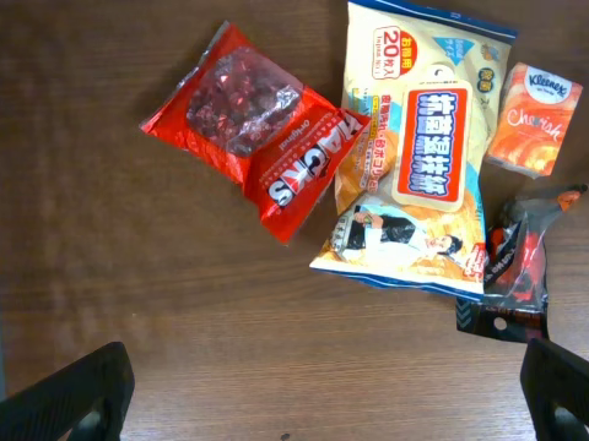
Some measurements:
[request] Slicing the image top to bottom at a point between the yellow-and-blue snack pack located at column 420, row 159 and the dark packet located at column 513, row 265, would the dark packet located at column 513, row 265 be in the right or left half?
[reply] Right
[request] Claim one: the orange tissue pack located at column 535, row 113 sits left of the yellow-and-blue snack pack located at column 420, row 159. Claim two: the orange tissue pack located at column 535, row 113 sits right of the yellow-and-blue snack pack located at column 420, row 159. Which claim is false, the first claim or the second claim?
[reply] The first claim
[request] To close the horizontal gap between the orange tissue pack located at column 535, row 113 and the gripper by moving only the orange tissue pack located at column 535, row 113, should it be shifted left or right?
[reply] Left
